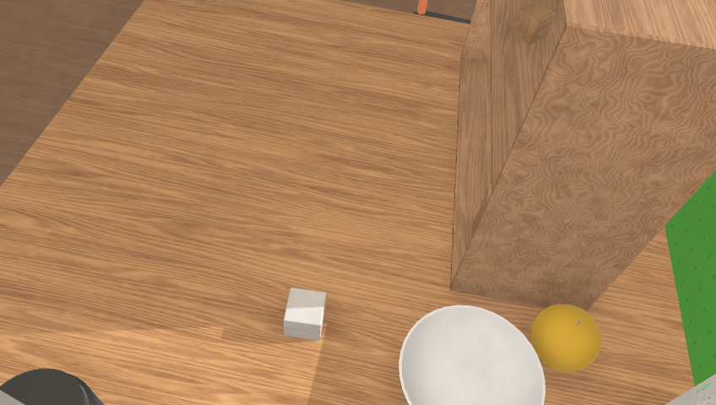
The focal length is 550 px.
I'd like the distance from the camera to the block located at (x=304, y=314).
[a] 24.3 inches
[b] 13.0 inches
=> a
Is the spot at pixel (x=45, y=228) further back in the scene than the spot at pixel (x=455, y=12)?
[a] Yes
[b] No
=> b
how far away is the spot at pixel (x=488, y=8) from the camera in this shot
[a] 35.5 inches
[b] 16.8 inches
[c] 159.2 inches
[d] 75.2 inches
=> a
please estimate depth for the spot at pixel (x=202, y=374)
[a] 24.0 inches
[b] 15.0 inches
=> a
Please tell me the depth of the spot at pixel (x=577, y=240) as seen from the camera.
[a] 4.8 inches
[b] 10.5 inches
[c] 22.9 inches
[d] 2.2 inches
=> c
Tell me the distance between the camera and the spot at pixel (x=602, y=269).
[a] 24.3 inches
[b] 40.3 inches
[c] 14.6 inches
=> a
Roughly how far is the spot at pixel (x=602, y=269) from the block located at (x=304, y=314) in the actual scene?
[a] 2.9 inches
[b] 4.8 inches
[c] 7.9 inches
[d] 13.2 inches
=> d
